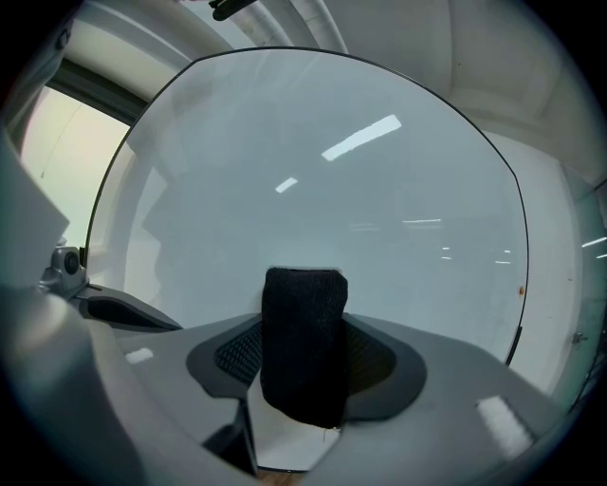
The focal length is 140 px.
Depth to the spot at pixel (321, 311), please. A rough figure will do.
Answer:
From the viewpoint of this photo, the spot at pixel (321, 311) is 9 cm away.
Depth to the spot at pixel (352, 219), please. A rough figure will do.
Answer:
From the viewpoint of this photo, the spot at pixel (352, 219) is 13 cm away.
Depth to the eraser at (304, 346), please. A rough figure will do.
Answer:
From the viewpoint of this photo, the eraser at (304, 346) is 9 cm away.
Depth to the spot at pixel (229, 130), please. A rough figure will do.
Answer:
From the viewpoint of this photo, the spot at pixel (229, 130) is 14 cm away.
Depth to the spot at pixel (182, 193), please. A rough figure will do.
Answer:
From the viewpoint of this photo, the spot at pixel (182, 193) is 13 cm away.
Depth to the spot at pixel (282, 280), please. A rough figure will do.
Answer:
From the viewpoint of this photo, the spot at pixel (282, 280) is 10 cm away.
